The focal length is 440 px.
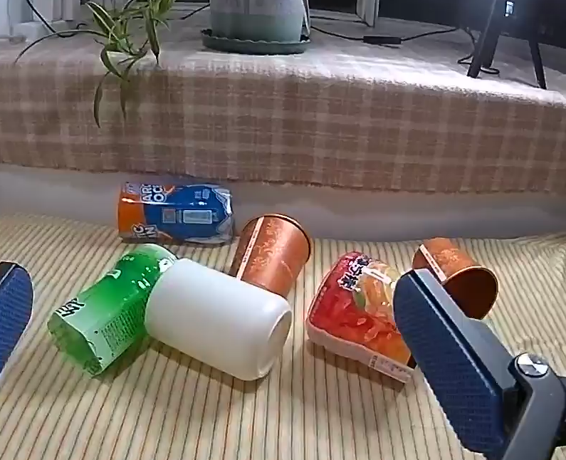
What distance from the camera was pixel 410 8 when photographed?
3.629 ft

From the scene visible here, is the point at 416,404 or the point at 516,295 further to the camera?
the point at 516,295

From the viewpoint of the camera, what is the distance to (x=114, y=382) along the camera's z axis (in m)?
0.310

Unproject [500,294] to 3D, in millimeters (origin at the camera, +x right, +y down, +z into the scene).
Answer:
(246, 81, 449)

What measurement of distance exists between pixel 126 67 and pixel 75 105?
0.079 meters

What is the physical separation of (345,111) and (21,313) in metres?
0.416

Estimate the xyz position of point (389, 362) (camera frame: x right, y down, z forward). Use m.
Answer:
(0.084, 0.103, 0.321)

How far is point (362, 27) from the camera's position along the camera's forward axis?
1.071 metres

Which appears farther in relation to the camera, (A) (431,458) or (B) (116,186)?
(B) (116,186)

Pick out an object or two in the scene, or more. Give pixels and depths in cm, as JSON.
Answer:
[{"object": "white cup", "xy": [218, 322], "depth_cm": 30.6}, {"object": "green cup", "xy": [111, 311], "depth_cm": 30.5}, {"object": "copper cup", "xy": [271, 254], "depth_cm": 38.6}, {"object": "checked cloth", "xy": [278, 122], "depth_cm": 46.2}, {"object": "red-orange printed cup", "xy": [364, 311], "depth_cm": 32.0}, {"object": "blue-orange can", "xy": [175, 213], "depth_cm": 45.5}]

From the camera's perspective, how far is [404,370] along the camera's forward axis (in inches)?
12.67

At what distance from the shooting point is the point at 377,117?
46.5 cm

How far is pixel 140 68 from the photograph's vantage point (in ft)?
1.374

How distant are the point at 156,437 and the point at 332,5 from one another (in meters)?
1.157

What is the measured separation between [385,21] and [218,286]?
41.42 inches

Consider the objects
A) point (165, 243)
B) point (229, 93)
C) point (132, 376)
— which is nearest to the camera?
point (132, 376)

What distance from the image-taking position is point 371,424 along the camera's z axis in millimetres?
307

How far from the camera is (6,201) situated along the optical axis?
488 millimetres
